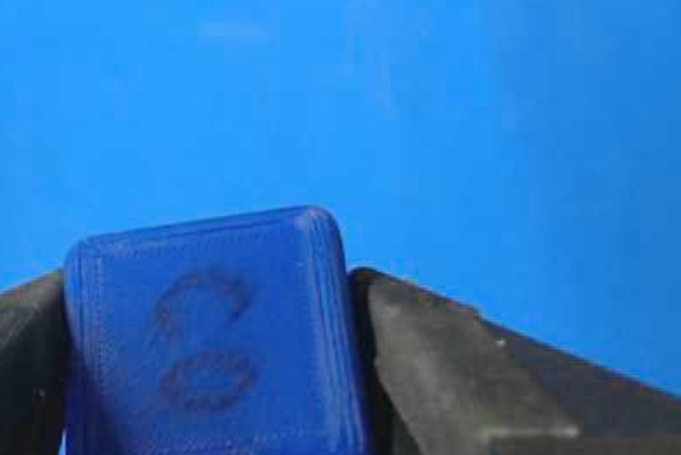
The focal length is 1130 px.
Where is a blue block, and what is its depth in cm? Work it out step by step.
Position in the image: (218, 429)
Edge pixels: (69, 414), (362, 378)
Span in pixels = √((362 − 69)² + (414 − 378)²) = 295 px
True span ≈ 3.4 cm
Depth = focal length × true span ÷ span in pixels = 1130 × 3.4 ÷ 295 = 13.0 cm
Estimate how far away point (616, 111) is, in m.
0.46
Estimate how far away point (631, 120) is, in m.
0.46
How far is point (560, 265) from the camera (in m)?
0.43
